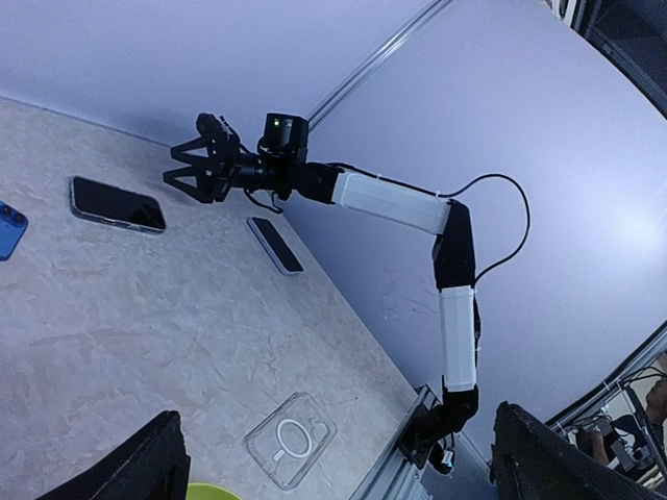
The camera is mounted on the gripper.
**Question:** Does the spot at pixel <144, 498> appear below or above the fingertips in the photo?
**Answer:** Below.

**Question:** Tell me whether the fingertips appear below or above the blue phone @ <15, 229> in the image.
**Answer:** Below.

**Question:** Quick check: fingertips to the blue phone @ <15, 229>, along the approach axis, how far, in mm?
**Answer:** 200 mm.

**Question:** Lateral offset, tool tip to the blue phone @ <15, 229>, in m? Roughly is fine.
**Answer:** 0.33 m left.

